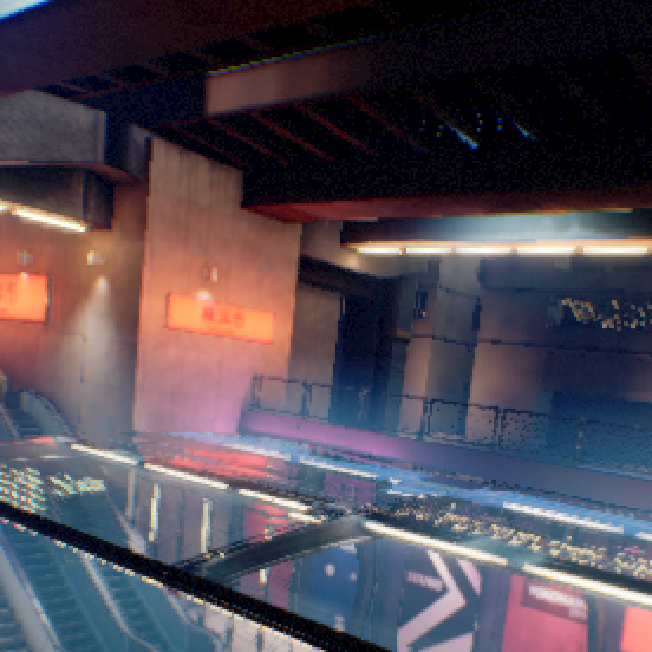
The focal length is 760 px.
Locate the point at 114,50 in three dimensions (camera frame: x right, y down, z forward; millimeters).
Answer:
(-3583, -4547, 15075)

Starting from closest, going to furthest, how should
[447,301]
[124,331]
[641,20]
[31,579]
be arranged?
1. [641,20]
2. [31,579]
3. [124,331]
4. [447,301]

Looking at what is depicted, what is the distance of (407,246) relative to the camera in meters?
29.9

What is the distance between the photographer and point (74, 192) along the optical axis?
2500cm

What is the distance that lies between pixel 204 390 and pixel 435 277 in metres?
24.3

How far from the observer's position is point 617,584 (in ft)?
24.3

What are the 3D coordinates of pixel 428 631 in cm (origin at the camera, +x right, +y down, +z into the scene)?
(300, 894, 2064)

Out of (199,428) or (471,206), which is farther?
(199,428)

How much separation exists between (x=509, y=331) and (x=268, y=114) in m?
24.9

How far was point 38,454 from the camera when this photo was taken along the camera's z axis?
46.1 ft

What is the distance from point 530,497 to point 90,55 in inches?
441

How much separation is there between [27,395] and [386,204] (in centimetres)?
1436

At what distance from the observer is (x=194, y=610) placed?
2567 centimetres

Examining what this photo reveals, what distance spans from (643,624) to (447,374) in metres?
32.3

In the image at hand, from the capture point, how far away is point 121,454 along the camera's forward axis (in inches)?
541

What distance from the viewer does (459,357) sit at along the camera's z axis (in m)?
49.4

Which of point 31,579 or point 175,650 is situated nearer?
point 31,579

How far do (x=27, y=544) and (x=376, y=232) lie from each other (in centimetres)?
1667

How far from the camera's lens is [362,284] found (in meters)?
34.8

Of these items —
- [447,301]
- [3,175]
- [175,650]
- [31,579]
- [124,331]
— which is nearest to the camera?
[31,579]

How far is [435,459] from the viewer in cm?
2154

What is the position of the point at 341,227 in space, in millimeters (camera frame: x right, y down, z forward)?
(752, -3542, 31557)

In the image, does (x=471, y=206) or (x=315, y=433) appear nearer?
(x=471, y=206)
